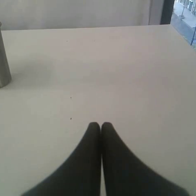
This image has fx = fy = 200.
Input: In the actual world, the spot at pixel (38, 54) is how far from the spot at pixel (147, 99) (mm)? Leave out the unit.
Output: 335
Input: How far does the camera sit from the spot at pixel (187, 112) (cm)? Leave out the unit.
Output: 37.2
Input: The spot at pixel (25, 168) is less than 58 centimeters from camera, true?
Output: Yes.
